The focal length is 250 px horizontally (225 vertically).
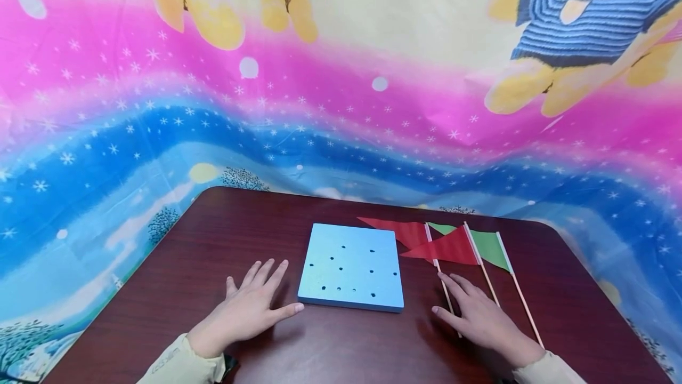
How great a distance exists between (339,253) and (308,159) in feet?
0.890

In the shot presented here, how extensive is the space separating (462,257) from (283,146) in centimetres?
52.1

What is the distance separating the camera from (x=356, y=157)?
2.024 ft

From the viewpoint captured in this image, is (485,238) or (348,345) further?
(485,238)

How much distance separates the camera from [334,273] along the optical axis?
20.04 inches

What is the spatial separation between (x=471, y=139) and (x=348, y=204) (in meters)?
0.369

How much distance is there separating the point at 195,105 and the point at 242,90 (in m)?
0.150

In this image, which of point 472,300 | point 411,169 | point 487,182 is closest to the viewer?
point 472,300

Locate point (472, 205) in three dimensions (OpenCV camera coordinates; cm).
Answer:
(38.7, 4.4, 71.4)

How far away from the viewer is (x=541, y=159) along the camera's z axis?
1.926ft

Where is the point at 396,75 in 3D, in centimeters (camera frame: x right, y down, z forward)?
(10.1, -21.8, 42.1)

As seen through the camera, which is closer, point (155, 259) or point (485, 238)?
point (155, 259)

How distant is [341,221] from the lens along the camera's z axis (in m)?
0.652

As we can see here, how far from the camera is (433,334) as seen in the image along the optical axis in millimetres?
463

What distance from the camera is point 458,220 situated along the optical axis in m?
0.706

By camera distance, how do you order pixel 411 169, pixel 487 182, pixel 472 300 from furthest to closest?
pixel 487 182
pixel 411 169
pixel 472 300

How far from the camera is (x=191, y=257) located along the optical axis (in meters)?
0.545

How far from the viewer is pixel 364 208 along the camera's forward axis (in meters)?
0.725

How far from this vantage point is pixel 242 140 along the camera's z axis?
581 mm

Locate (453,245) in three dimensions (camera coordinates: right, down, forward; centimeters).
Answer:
(29.1, 14.8, 62.7)

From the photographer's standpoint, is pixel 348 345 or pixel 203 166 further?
pixel 203 166

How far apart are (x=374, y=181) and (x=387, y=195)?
6.2 cm

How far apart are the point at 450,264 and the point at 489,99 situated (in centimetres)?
39.5
